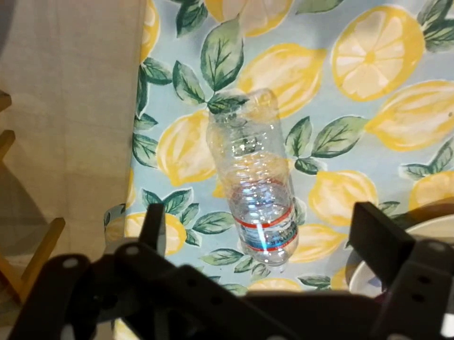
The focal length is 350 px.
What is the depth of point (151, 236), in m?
0.126
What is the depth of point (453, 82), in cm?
30.5
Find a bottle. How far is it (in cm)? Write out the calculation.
Position in the image: (244, 136)
Opposite edges: (223, 189), (289, 177)
Apparent size = √((289 − 223)² + (189 − 177)²) = 67 px
Physical size ≈ 6.9 cm
Depth = focal length × physical size / apparent size = 350 × 6.9 / 67 = 36.0 cm
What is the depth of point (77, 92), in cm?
113.2
